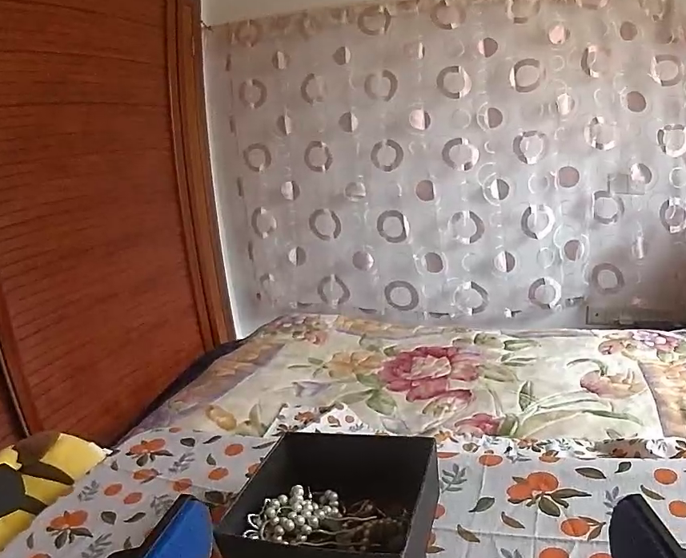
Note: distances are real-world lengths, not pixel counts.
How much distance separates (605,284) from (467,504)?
76.01 inches

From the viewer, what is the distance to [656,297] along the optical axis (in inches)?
72.98

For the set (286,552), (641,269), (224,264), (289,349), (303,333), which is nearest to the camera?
(286,552)

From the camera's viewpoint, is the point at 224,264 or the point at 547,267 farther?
the point at 224,264

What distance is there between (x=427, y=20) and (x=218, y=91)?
1075 millimetres

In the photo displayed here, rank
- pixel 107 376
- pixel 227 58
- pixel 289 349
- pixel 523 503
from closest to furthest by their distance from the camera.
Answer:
pixel 523 503 < pixel 107 376 < pixel 289 349 < pixel 227 58

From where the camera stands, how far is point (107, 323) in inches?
44.00

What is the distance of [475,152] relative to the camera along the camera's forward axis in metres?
2.038

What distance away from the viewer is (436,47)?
198.1cm

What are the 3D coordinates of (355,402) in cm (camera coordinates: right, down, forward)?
(2.8, 28.7, 113.2)

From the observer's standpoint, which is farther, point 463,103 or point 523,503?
point 463,103

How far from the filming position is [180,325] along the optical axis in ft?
4.596

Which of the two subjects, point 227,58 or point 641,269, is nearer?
point 641,269

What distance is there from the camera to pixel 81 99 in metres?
1.022

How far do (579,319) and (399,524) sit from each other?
2017 mm

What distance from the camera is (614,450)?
2.468 ft

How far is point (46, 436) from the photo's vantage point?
628mm

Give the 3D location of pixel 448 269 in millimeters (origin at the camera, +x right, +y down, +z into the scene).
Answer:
(473, -46, 2194)

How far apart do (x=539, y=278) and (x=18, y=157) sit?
6.510 feet

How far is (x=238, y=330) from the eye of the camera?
2.623 meters

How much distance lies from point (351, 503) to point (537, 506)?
0.148 metres

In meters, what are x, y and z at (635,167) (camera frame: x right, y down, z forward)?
(1.206, -0.520, 1.792)

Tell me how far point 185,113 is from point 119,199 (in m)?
0.384
